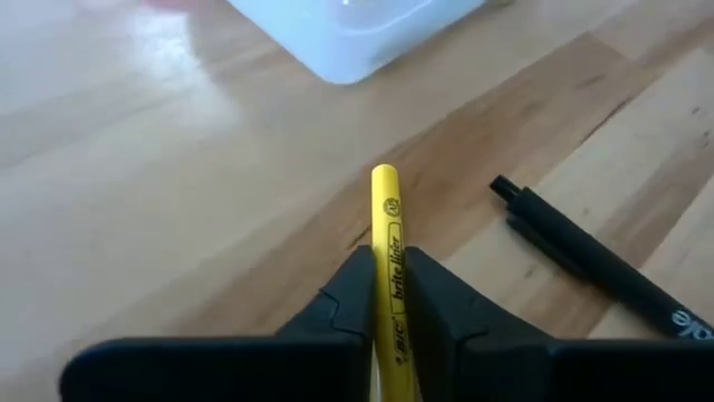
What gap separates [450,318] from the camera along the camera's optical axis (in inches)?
2.57

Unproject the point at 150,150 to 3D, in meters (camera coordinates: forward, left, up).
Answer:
(0.109, 0.064, 0.017)

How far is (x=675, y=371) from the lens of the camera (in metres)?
0.04

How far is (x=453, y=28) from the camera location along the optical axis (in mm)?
147

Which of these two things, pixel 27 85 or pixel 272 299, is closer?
pixel 272 299

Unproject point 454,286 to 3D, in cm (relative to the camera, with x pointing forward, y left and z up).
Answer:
(7.7, -2.0, -1.8)

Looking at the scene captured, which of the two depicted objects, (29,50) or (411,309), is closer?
(411,309)

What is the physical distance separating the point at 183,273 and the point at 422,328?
0.194 feet

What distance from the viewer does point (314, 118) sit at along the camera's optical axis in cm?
11.7

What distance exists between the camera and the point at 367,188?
0.10m

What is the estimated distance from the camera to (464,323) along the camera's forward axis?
6.3 cm

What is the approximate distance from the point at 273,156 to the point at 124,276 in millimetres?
50

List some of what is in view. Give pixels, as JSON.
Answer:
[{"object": "slim yellow highlighter", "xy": [389, 251]}, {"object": "black pen", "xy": [590, 268]}]

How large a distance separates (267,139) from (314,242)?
4.0 centimetres

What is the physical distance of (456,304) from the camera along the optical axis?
0.07 meters

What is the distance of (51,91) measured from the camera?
0.383 ft
